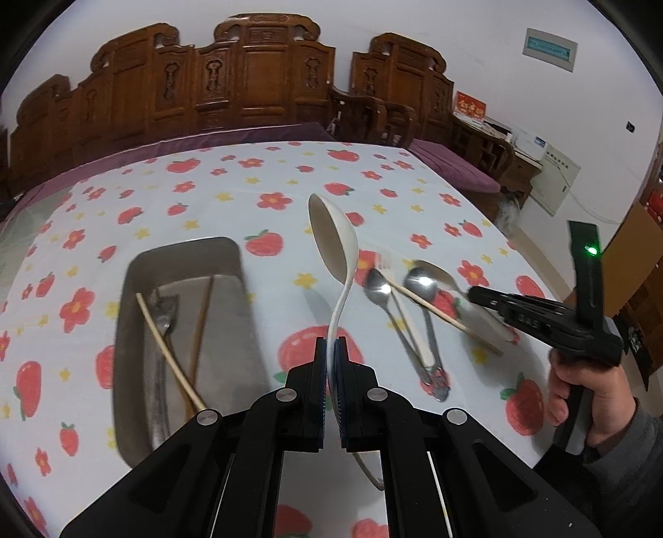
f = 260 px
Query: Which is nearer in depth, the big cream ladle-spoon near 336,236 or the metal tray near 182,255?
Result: the big cream ladle-spoon
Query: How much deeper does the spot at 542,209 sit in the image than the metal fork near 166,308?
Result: approximately 40.1 inches
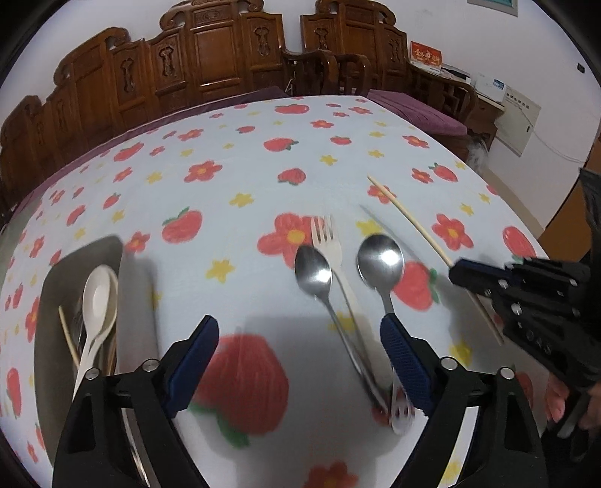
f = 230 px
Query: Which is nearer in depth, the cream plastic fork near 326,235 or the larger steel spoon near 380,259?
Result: the larger steel spoon
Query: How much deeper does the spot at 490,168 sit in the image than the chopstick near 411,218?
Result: approximately 40.0 inches
